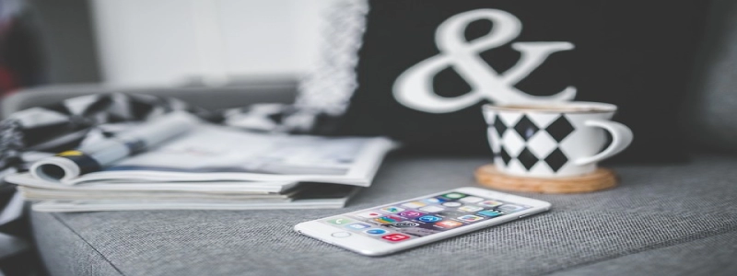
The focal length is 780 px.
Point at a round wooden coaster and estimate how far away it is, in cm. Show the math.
Location: (547, 184)
Edges: (477, 180), (615, 182)
Span in the image = sqrt((615 - 477)^2 + (182 - 180)^2) = 138 px
Actual span: about 9.2 cm
Distance = focal length * actual span / span in the image = 780 * 9.2 / 138 = 52.0 cm
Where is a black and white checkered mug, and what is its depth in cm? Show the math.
Location: (553, 137)
Edges: (490, 139), (630, 135)
Span in the image = sqrt((630 - 490)^2 + (139 - 135)^2) = 140 px
Actual span: about 9.4 cm
Distance = focal length * actual span / span in the image = 780 * 9.4 / 140 = 52.4 cm
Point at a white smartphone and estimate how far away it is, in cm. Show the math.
Location: (419, 220)
Edges: (298, 231), (548, 203)
Span in the image = sqrt((548 - 298)^2 + (231 - 203)^2) = 252 px
Actual span: about 14.3 cm
Distance = focal length * actual span / span in the image = 780 * 14.3 / 252 = 44.3 cm
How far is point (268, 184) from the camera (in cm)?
49.7
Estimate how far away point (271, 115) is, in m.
0.734
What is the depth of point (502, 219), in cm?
44.4
